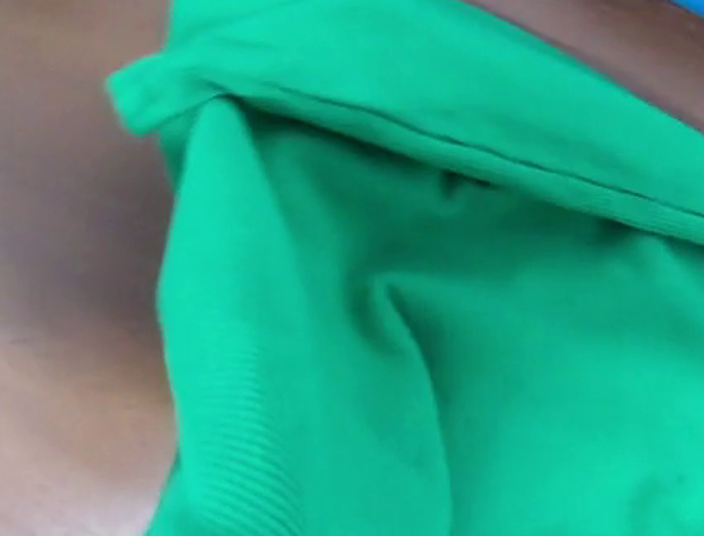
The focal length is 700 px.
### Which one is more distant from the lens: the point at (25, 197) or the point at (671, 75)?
point at (25, 197)

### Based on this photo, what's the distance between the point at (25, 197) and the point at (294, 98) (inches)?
5.3

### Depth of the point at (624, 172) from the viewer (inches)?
8.3

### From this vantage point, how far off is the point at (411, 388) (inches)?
8.3

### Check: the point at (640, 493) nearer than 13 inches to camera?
Yes.

